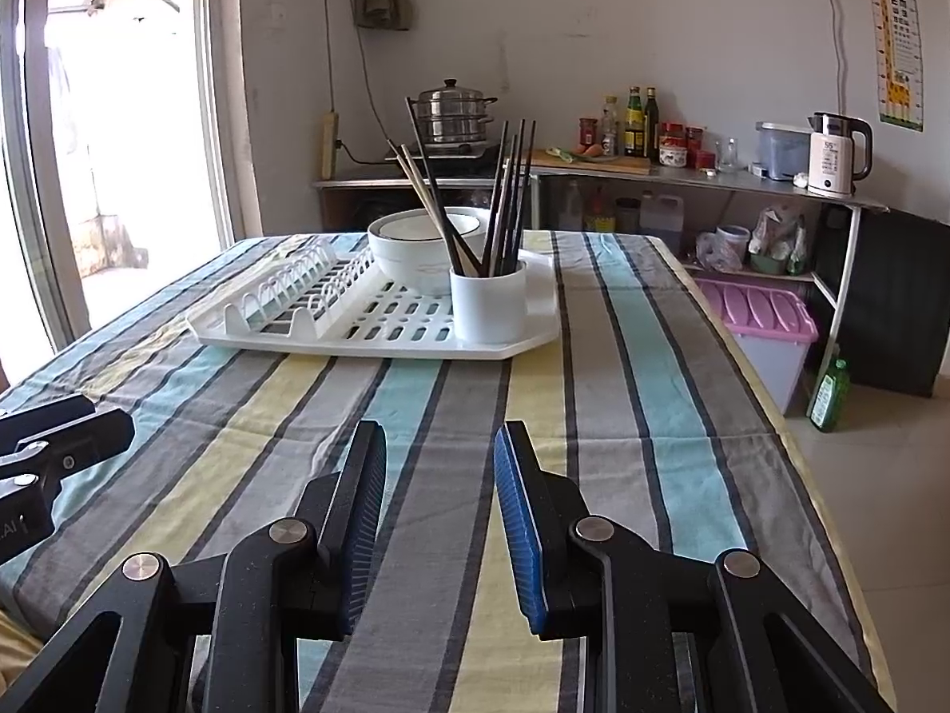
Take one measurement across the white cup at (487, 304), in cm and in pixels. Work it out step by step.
Physical size ≈ 6.3 cm
Opposite edges: (453, 308), (526, 301)
Size in pixels = √((526 - 453)² + (308 - 301)²) = 73 px
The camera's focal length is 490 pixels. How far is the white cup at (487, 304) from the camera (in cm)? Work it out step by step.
Distance from the camera = focal length · physical size / size in pixels = 490 · 6.3 / 73 = 42.3 cm
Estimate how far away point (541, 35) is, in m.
1.575
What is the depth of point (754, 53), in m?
1.275
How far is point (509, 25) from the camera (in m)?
1.599
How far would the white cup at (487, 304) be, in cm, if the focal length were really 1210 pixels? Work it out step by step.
Distance from the camera = focal length · physical size / size in pixels = 1210 · 6.3 / 73 = 104.4 cm
